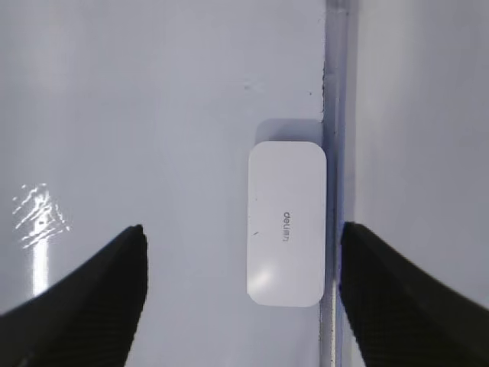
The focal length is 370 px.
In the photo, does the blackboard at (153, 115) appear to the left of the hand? Yep
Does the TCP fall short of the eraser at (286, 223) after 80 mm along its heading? Yep
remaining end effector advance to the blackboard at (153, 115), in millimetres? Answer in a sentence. The forward offset of the blackboard at (153, 115) from the gripper's fingertips along the tool axis is 219 mm.
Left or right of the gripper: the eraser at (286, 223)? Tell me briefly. The eraser at (286, 223) is positioned to the gripper's right.
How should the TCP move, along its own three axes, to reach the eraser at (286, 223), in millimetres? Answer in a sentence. Go 39 mm to the right, 94 mm down and 160 mm forward.
